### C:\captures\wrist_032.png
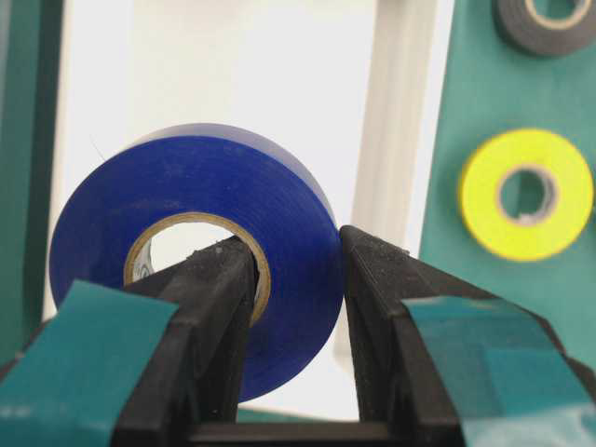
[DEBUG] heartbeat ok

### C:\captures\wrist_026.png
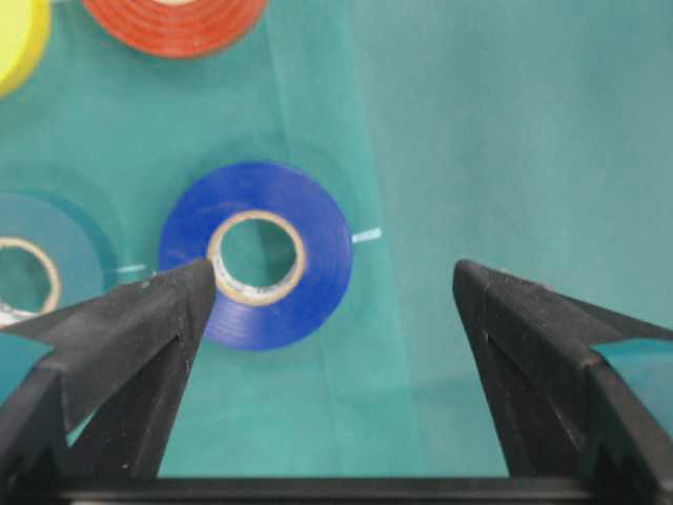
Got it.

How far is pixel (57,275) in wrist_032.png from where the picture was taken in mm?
149 millimetres

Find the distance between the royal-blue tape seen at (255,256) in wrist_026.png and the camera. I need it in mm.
281 millimetres

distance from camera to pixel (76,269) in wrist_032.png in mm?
148 millimetres

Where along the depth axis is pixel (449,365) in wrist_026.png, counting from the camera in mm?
297 millimetres

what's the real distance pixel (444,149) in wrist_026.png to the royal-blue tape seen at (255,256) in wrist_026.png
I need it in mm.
92 millimetres

